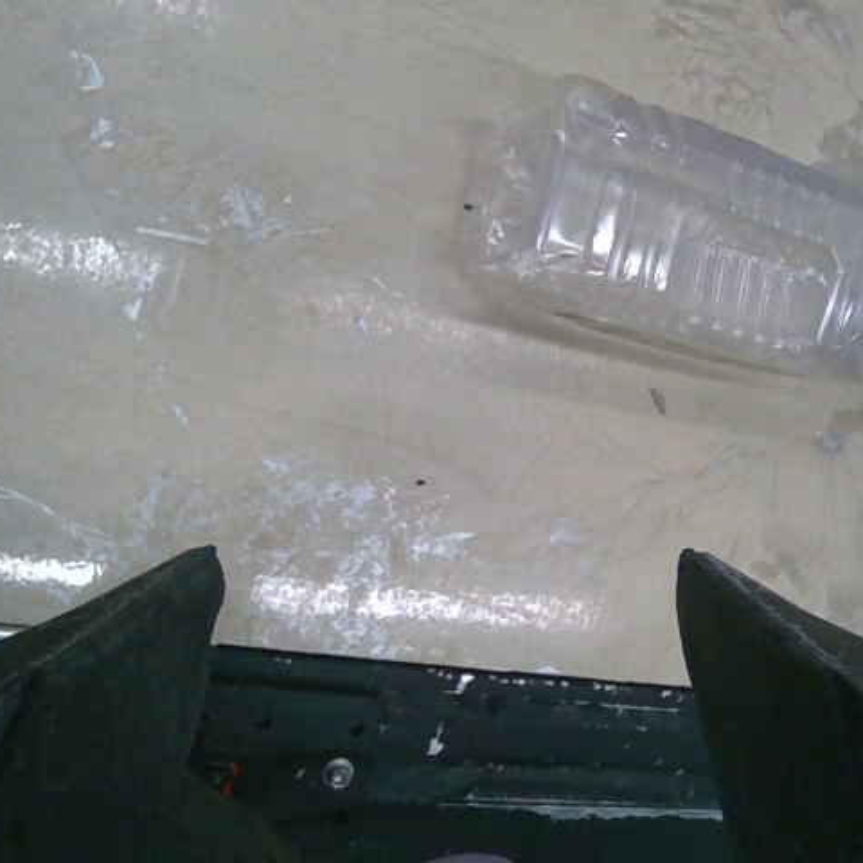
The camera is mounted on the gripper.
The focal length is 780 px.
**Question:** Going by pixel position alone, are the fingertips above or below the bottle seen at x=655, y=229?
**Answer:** In the camera image, the fingertips are below the bottle seen at x=655, y=229.

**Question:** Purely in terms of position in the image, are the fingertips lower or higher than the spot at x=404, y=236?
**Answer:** In the image, the fingertips appear lower than the spot at x=404, y=236.

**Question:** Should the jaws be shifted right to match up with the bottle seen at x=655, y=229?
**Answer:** yes

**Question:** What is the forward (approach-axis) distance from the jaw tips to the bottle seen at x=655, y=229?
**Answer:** 16.2 centimetres along the approach axis.

